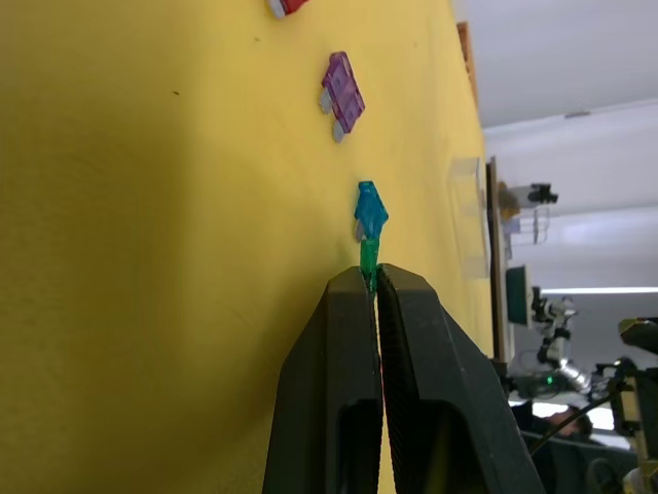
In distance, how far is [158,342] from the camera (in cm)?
6.0

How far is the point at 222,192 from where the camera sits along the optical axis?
0.072m

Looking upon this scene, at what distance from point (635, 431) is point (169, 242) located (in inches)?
12.80

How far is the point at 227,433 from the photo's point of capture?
6.9 cm

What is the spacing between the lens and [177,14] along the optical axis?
6.6 centimetres

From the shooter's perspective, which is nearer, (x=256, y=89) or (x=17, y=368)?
(x=17, y=368)

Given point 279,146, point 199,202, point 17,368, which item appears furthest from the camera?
point 279,146

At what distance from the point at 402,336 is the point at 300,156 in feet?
0.169

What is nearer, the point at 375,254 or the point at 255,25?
the point at 255,25

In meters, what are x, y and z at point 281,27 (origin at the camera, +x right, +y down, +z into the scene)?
(-0.011, -0.051, 0.093)

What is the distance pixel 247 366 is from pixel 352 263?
0.053 m

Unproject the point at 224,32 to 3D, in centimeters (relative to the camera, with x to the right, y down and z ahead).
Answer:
(-2.0, -4.0, 7.5)

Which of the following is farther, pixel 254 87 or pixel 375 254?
pixel 375 254

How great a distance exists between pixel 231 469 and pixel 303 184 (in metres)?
0.062

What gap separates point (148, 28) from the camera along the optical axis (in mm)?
61

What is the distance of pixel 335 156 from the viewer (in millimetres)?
117

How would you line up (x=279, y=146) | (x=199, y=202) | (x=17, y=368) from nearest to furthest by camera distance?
(x=17, y=368) < (x=199, y=202) < (x=279, y=146)

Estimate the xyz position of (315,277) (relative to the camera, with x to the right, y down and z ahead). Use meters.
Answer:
(-0.003, 0.008, 0.100)

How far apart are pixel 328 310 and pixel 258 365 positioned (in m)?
0.017

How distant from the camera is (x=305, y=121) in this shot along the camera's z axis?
10.2 cm

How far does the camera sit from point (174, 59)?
0.212 ft

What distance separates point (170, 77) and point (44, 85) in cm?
1.9

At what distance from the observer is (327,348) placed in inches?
2.64
